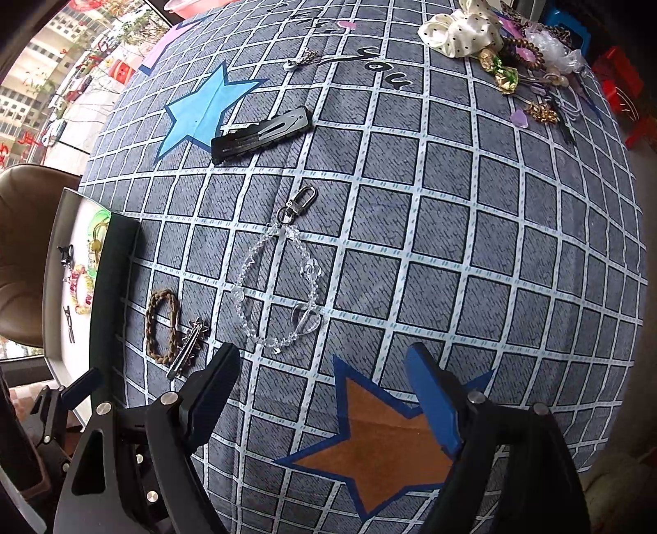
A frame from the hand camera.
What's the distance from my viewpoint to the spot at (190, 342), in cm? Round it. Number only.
17
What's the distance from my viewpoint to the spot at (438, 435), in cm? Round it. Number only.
7
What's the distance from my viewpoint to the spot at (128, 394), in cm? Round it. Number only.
20
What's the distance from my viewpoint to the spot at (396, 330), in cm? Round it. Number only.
15
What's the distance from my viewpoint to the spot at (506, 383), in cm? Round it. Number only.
13
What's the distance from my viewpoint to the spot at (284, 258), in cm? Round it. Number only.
16
